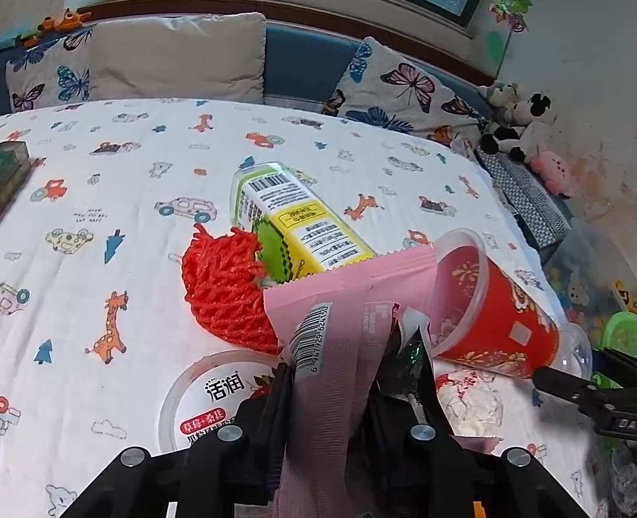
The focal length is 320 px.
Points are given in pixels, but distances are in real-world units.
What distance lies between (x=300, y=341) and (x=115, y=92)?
106.0cm

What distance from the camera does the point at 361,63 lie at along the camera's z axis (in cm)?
96.2

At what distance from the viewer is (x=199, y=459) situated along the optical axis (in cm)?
6.1

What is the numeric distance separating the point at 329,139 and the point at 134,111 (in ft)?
0.890

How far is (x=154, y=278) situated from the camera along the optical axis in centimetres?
20.1

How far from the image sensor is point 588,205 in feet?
2.890

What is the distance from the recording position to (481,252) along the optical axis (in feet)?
0.570

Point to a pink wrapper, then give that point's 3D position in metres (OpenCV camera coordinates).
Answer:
[322, 407], at (0.001, 0.044, 0.090)

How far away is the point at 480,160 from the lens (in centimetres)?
115.4

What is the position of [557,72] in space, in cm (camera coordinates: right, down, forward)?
(102.0, -85.0, 93.5)

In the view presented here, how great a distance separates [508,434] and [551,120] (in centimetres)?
132.0

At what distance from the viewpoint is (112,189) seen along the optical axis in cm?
24.9

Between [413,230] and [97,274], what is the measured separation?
0.282 metres

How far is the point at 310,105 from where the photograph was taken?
1.072 meters

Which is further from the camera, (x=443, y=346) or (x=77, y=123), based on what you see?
(x=77, y=123)

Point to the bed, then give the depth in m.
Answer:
(60, 249), 0.195 m

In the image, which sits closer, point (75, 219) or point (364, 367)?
point (364, 367)

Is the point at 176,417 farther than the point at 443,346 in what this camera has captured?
No

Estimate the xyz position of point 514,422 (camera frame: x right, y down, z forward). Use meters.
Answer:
(0.153, 0.123, 0.192)
